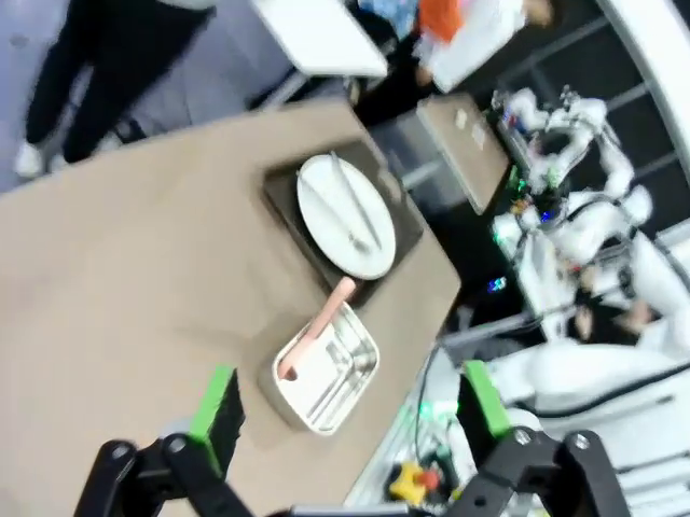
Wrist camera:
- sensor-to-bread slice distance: no bread slice in this image
- plate position in the image: (345, 217)
